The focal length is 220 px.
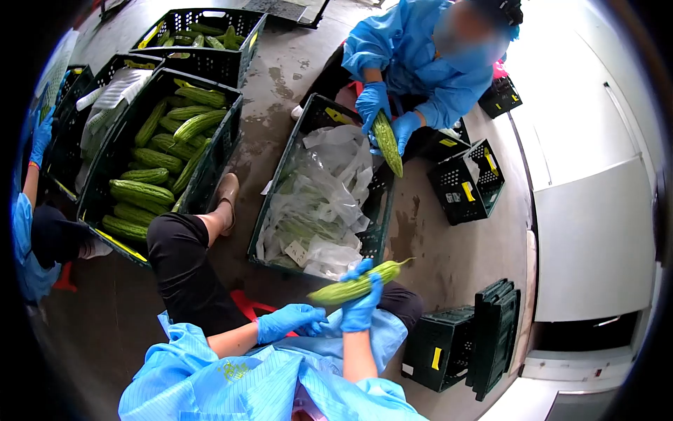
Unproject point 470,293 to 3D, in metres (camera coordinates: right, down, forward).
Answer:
(0.958, 0.599, 1.326)

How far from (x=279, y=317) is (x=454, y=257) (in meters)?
1.244

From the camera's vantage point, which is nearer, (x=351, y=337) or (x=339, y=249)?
(x=351, y=337)

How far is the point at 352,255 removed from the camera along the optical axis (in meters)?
0.752

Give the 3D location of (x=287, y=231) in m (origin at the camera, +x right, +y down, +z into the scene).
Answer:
(-0.197, 0.068, 0.770)

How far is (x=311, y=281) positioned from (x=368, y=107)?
71.2 cm

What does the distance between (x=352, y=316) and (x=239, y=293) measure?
0.469m

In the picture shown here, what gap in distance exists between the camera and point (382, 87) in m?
0.561

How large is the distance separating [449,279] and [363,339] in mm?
1035

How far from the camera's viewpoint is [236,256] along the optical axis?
0.817 m

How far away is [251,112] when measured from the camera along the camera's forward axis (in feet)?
2.874

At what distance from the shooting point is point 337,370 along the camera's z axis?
1.307ft

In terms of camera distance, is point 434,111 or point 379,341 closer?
point 379,341

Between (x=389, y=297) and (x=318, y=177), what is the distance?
1.609 feet

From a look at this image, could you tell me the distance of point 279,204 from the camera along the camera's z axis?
77.2 centimetres

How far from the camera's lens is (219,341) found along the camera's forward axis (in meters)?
0.305

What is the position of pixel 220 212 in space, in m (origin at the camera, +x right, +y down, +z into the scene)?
(-0.396, -0.001, 0.631)

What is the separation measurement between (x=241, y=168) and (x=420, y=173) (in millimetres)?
1005

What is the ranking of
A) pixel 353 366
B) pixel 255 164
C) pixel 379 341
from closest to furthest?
pixel 353 366
pixel 379 341
pixel 255 164

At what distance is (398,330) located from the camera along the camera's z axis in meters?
0.466

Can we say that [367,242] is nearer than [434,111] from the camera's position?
No

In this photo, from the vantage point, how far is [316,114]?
2.623ft

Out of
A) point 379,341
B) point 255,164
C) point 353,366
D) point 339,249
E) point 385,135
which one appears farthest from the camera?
point 255,164
